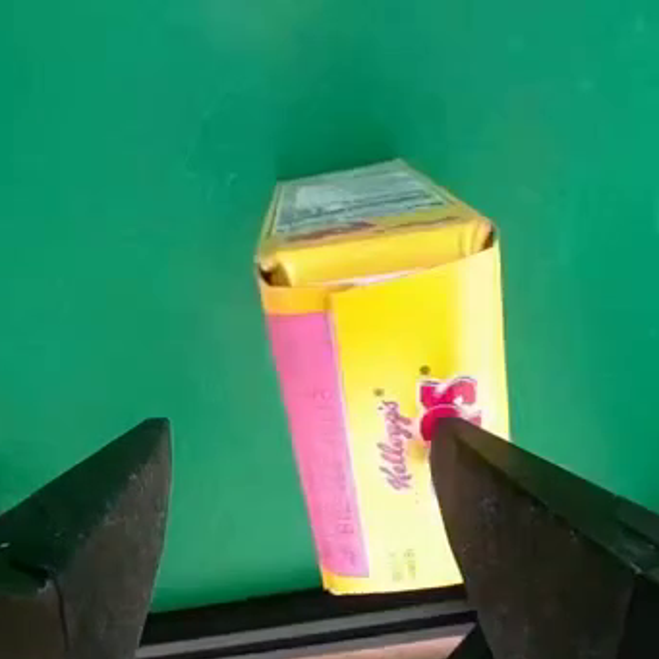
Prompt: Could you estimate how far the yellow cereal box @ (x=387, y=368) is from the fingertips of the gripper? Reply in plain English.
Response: Close to 2.0 cm.

